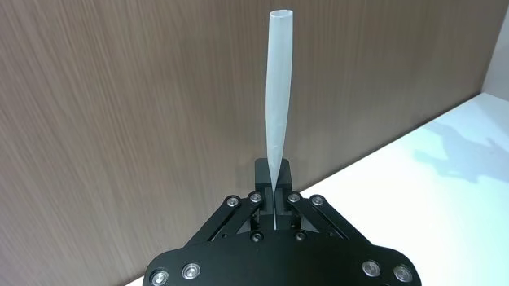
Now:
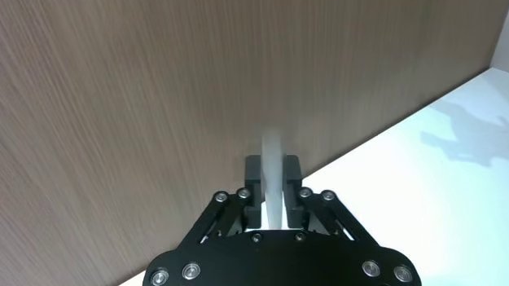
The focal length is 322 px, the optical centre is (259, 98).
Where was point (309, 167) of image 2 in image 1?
[312, 178]
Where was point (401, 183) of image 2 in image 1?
[394, 196]
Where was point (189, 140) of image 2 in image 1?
[208, 149]
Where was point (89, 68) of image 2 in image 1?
[133, 85]
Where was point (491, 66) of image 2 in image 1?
[482, 91]
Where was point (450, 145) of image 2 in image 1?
[441, 162]
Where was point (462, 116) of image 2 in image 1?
[453, 136]
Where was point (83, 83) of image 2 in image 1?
[127, 97]
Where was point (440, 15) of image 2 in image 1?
[432, 44]
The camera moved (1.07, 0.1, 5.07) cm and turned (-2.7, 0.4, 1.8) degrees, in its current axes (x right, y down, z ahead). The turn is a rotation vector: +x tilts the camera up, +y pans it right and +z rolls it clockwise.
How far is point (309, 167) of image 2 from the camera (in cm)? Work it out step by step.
Same point in image 1: (312, 178)
Lens distortion: small
With the camera's turn undone = (312, 178) rotated by (2.7, -0.4, -1.8) degrees = (311, 160)
Shift in y = 160 - 167 = -7 px, too small to triangulate
Depth ≈ 47.0 cm
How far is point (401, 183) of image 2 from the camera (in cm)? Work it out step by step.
Same point in image 1: (394, 196)
Lens distortion: small
With the camera's turn undone = (394, 196) rotated by (2.7, -0.4, -1.8) degrees = (392, 175)
Shift in x = 392 - 401 = -9 px, too small to triangulate
Depth ≈ 44.3 cm
